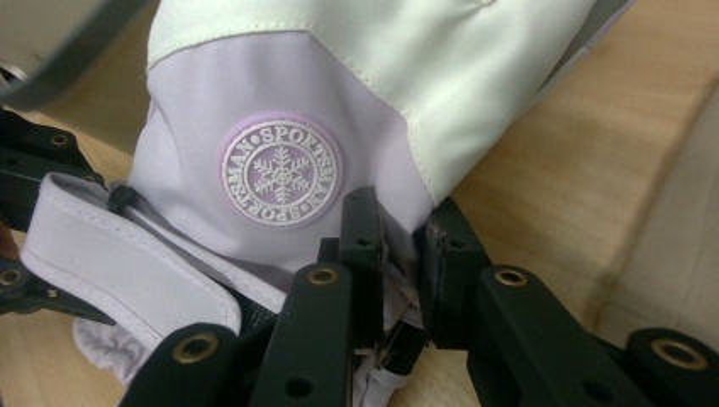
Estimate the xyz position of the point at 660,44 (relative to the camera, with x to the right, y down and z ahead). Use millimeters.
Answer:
(134, -70, 163)

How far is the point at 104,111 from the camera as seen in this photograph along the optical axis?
20.3 cm

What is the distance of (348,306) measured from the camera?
2.42 inches

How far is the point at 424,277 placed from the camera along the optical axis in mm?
87

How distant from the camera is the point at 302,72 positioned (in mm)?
78

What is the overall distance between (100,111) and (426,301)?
210mm

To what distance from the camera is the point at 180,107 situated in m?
0.086

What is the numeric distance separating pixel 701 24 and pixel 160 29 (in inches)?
8.35

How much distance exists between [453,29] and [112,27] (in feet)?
0.613

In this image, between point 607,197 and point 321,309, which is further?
point 607,197

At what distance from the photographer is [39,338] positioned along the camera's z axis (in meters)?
0.225

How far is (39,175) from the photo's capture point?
0.134 meters

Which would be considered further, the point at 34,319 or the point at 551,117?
the point at 34,319

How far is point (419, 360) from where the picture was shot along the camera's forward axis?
0.489ft

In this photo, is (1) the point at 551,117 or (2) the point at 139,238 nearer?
(2) the point at 139,238

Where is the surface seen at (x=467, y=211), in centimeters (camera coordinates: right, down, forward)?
(4.9, 0.4, 16.5)

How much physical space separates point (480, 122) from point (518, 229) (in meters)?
0.095

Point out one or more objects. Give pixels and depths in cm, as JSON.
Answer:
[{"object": "round snowflake badge", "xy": [280, 172], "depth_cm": 8.4}]
